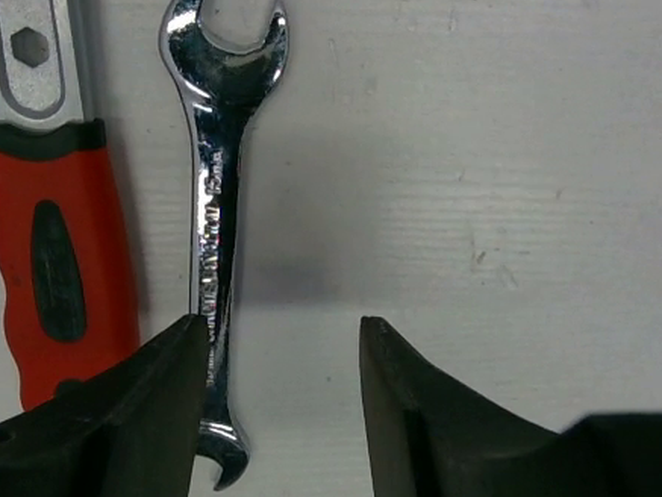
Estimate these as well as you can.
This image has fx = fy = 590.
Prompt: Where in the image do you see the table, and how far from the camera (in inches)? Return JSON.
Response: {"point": [544, 118], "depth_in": 6.2}

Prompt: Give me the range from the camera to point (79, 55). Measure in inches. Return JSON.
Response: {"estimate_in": 5.4}

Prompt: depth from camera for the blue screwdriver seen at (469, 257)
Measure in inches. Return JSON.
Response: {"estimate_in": null}

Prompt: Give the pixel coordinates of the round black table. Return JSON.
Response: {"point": null}

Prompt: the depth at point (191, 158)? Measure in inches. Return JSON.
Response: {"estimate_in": 6.2}

